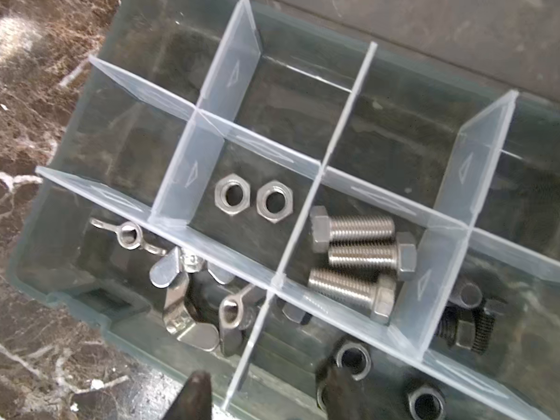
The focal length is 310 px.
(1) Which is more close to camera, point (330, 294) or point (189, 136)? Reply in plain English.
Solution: In the depth comparison of point (330, 294) and point (189, 136), the closer one is point (189, 136).
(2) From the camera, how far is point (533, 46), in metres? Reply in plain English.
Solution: The range from the camera to point (533, 46) is 0.21 metres.
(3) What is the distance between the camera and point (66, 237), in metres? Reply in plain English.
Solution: Along the camera's viewing axis, point (66, 237) is 0.21 metres out.
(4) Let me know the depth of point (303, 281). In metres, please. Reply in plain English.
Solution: Relative to the camera, point (303, 281) sits at a depth of 0.21 metres.
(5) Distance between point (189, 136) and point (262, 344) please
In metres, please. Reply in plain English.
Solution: Going straight from point (189, 136) to point (262, 344) covers 0.13 metres.
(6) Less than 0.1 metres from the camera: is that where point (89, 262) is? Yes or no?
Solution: No
